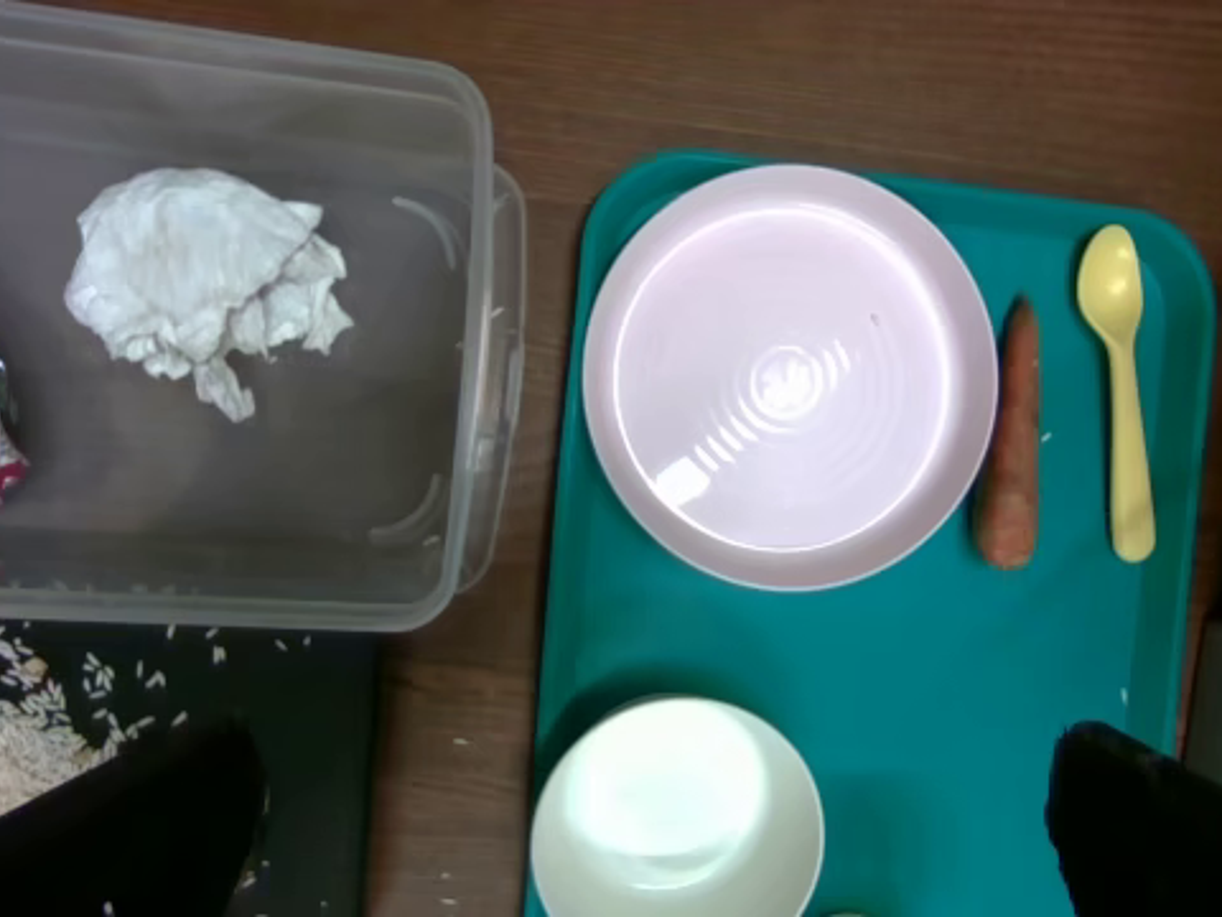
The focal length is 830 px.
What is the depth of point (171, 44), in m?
0.265
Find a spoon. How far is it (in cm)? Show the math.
Position in the image: (1106, 281)
Edge pixels: (1106, 228), (1124, 558)
Span in the image = √((1124 − 1106)² + (558 − 228)²) = 330 px
Real span ≈ 15.8 cm
Depth = focal length × real span / span in the image = 830 × 15.8 / 330 = 39.7 cm
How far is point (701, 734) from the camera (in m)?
0.371
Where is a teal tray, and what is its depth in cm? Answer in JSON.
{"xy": [925, 671], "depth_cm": 39.2}
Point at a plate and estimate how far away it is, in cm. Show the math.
Position in the image: (790, 352)
Edge pixels: (790, 166), (790, 589)
Span in the image = 589 − 166 = 423 px
Real span ≈ 18.8 cm
Depth = focal length × real span / span in the image = 830 × 18.8 / 423 = 36.9 cm
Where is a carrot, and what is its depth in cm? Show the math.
Position in the image: (1009, 495)
Edge pixels: (1005, 569), (1011, 309)
Span in the image = √((1011 − 1005)² + (569 − 309)²) = 260 px
Real span ≈ 12.2 cm
Depth = focal length × real span / span in the image = 830 × 12.2 / 260 = 38.9 cm
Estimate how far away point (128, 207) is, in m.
0.305
